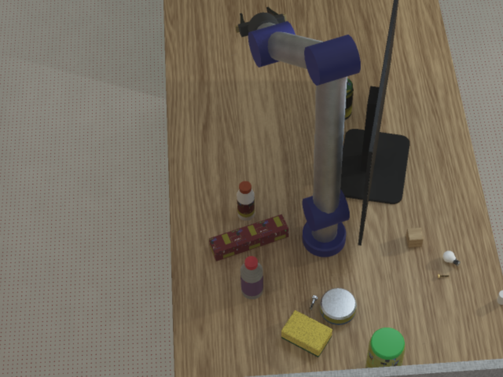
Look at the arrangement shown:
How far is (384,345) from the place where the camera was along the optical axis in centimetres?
237.5

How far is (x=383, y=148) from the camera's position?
9.320ft

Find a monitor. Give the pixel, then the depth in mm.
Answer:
[387,149], 2838 mm

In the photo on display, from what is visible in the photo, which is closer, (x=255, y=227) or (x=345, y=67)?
(x=345, y=67)

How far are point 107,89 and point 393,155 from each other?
1.694 metres

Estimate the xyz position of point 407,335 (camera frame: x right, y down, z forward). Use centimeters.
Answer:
(36.1, 34.1, 253.5)

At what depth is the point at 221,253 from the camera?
2.640m

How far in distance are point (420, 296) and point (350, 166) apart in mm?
405

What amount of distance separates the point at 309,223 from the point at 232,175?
307 mm

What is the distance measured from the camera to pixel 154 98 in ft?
13.734

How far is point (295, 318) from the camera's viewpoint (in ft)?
8.294

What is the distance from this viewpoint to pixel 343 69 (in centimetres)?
215.2

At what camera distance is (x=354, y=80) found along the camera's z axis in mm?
2990

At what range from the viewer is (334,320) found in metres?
2.535

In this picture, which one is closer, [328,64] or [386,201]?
[328,64]

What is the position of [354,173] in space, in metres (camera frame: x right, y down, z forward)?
(0.264, -0.039, 2.796)

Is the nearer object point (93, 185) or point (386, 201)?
point (386, 201)

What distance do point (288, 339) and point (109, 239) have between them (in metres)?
1.426

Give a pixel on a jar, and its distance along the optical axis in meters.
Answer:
[385,349], 2.370 meters
